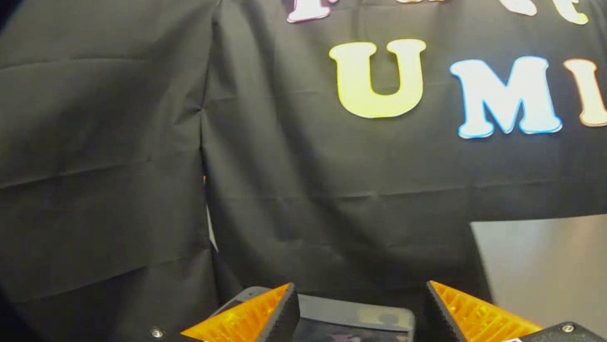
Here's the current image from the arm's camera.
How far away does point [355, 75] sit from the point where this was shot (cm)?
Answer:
84.3 cm from the camera.
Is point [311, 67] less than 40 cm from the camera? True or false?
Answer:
false
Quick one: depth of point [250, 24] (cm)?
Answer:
Somewhere near 92.9 cm.
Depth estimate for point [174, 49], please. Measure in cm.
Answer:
Somewhere near 82.9 cm.
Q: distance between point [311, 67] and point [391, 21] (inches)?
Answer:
14.0 in
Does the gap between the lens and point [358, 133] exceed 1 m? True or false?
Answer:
false
